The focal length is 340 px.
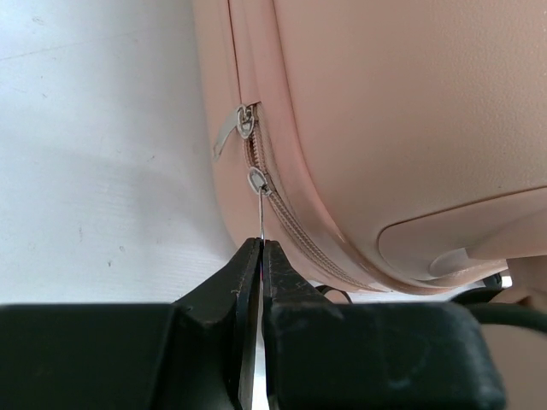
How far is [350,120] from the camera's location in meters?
0.125

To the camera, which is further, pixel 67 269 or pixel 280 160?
pixel 67 269

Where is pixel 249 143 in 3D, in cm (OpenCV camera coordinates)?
(-1.2, -3.1, 15.7)

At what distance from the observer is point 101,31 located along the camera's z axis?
0.808ft

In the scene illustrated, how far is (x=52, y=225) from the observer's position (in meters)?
0.205

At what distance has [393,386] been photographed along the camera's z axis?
2.9 cm

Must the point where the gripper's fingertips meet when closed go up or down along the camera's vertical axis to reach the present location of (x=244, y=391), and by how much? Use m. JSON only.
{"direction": "down", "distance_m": 0.032}

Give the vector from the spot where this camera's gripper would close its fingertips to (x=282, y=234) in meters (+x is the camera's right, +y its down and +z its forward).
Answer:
(0.009, -0.005, 0.007)

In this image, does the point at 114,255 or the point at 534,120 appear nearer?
the point at 534,120

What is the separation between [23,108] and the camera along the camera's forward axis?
0.691 ft

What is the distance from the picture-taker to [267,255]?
0.120 m

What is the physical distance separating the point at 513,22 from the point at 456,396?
11.6cm

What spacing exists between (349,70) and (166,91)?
0.184 meters

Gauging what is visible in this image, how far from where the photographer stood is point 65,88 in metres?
0.226

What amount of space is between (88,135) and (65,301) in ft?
0.358

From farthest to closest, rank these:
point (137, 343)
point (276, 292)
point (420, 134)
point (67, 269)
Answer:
point (67, 269), point (420, 134), point (276, 292), point (137, 343)

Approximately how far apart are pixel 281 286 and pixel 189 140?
0.200 meters

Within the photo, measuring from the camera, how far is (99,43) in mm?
244

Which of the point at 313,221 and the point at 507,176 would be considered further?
the point at 313,221

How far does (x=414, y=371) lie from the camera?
0.098ft

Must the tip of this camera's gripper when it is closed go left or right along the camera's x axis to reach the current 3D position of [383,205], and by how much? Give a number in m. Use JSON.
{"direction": "right", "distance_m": 0.047}

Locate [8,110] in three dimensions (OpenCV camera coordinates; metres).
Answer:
(-0.167, -0.062, 0.207)

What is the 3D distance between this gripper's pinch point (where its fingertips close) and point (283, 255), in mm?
31

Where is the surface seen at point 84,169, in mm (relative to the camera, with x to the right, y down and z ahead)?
(-127, -27, 220)

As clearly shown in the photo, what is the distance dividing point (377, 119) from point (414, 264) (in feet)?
0.215

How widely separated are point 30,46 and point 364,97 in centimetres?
22.9

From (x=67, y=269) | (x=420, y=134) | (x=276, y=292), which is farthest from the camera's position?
(x=67, y=269)
